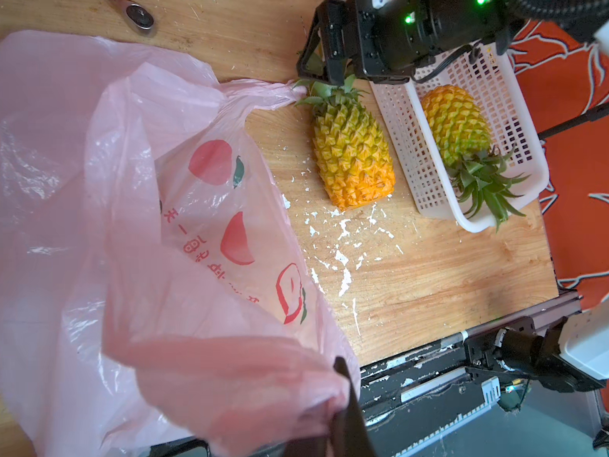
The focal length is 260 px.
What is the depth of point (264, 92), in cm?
35.5
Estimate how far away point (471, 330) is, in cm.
47.1
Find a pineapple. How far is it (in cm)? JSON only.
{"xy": [474, 161], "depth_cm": 37.1}
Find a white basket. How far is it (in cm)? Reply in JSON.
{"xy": [487, 79], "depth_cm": 50.4}
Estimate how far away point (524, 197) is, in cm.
42.5
